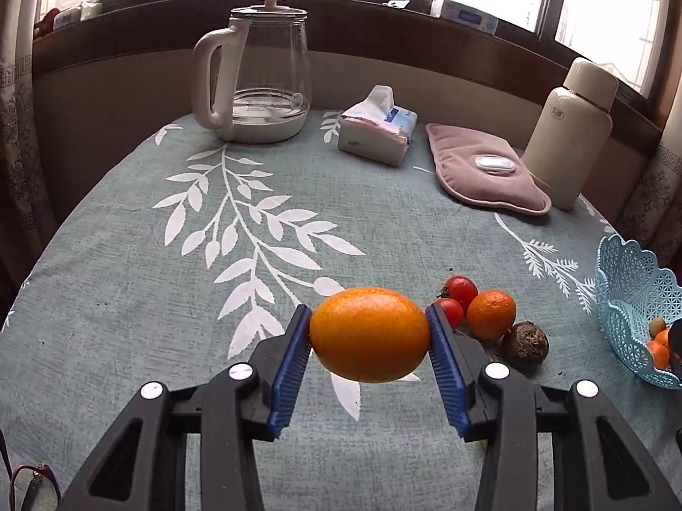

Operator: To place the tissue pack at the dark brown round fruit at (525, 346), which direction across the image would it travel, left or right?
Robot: right
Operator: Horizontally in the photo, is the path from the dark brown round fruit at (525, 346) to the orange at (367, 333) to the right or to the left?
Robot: left
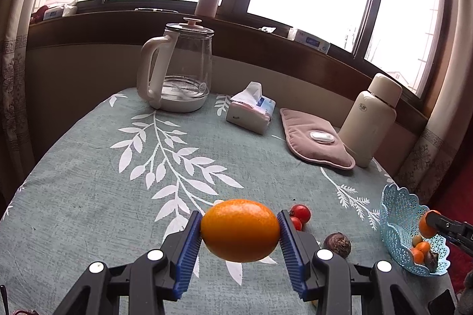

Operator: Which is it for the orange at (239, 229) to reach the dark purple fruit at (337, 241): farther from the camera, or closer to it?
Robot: farther
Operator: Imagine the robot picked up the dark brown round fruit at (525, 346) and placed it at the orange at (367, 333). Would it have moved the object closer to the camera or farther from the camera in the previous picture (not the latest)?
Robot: closer
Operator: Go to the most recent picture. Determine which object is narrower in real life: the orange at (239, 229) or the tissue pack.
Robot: orange
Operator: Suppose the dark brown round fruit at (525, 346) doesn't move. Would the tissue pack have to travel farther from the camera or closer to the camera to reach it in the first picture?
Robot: closer
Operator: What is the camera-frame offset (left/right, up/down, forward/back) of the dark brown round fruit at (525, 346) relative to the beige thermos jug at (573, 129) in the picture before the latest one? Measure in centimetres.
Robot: 19.2 to the left, 24.2 down, 17.8 back
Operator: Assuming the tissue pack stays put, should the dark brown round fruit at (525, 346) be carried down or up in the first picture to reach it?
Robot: up
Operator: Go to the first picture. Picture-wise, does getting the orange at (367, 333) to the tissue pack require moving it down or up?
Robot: up
